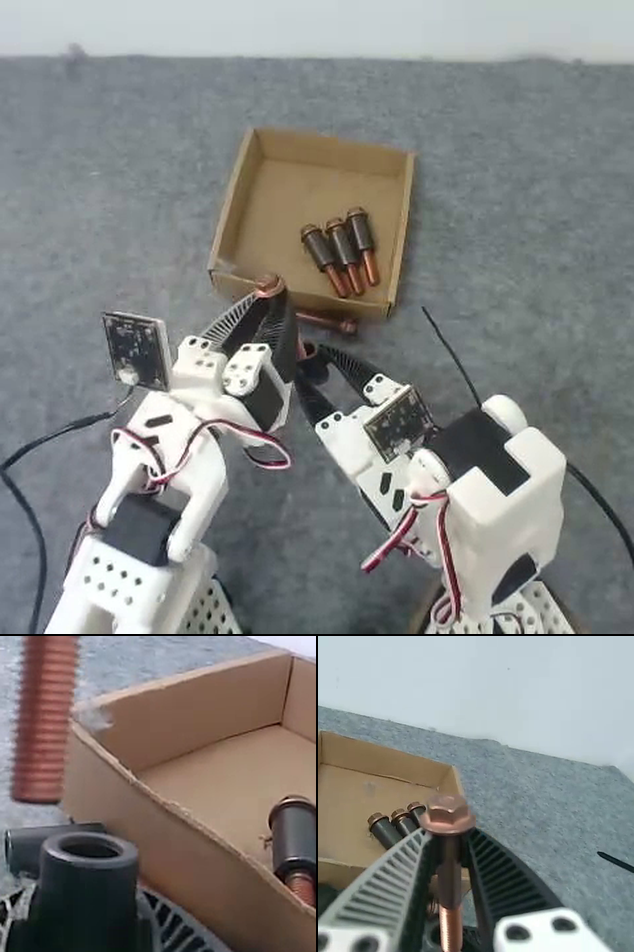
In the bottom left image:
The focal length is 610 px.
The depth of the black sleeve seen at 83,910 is one hundred twelve millimetres.
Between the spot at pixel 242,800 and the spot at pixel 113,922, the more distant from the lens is the spot at pixel 242,800.
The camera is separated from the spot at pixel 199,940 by one hundred nine millimetres.
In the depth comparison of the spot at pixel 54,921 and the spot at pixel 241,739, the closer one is the spot at pixel 54,921.
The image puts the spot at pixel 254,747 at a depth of three hundred fifteen millimetres.
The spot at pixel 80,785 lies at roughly two hundred thirty-three millimetres from the camera.
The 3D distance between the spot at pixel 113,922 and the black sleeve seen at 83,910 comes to six millimetres.
